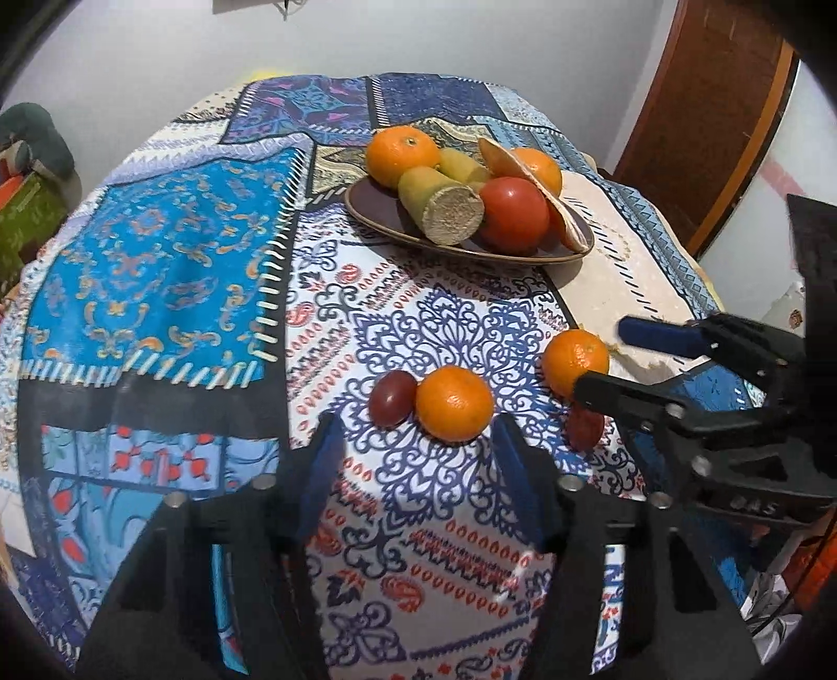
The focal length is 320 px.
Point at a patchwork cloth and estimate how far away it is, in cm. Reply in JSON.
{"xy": [210, 303], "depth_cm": 16.1}
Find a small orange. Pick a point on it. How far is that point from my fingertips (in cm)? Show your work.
Where the fingertips would meet: at (419, 421), depth ≈ 13.1 cm
Small orange: at (454, 402), depth ≈ 12.5 cm
Forward = object depth - fingertip depth = 12.5 - 13.1 = -0.6 cm
Right of the fingertips ≈ 1.4 cm
Down from the fingertips ≈ -0.9 cm
Straight-line distance = √(forward² + right² + down²) = √((-0.6)² + 1.4² + (-0.9)²) = 1.8 cm
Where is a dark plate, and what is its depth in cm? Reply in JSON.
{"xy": [376, 206], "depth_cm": 21.7}
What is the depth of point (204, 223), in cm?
19.0
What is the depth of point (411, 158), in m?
0.226
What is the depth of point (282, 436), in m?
0.128
